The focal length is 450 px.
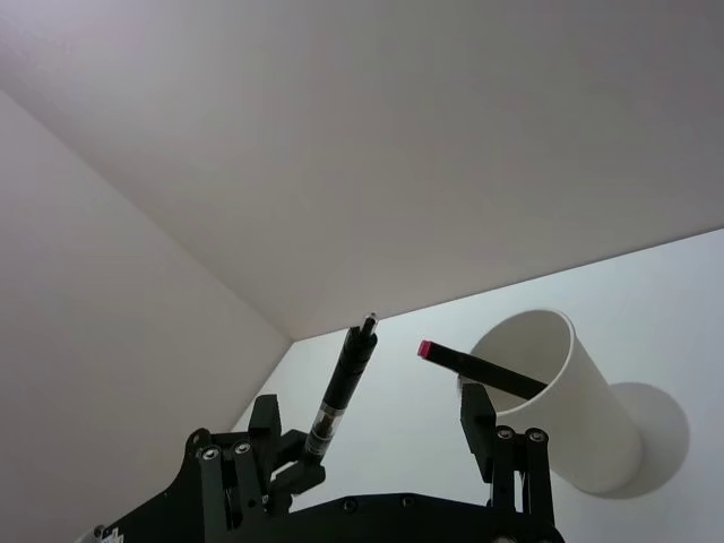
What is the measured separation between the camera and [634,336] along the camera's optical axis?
38.4cm

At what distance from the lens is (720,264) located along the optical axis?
0.372 m

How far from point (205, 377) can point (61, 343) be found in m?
0.249

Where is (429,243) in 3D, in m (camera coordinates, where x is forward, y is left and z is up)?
(0.591, -0.093, 0.037)

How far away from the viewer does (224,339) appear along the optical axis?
896 mm

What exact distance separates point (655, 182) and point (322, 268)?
1.570ft

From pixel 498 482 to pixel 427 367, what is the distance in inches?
17.38

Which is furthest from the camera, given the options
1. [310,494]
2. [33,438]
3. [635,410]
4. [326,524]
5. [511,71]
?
[33,438]

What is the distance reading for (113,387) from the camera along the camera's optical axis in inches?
30.04

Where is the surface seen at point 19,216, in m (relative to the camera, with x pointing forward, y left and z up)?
(0.725, 0.557, 0.091)

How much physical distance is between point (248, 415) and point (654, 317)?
71.3cm

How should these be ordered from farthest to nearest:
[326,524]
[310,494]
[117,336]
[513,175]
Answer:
[117,336] → [310,494] → [513,175] → [326,524]

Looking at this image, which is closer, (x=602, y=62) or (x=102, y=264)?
(x=602, y=62)

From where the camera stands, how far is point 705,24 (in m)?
0.302

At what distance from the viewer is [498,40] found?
0.370 m

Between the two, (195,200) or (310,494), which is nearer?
(310,494)

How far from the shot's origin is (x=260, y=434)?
0.160 metres

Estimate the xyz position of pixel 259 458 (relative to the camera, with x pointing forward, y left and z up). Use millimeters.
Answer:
(152, 34, -64)

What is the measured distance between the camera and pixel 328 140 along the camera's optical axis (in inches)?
21.14

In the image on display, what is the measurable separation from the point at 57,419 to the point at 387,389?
21.16 inches

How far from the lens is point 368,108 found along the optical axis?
1.570 ft

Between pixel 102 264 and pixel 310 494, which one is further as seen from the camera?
pixel 102 264

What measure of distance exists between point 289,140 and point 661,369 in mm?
459
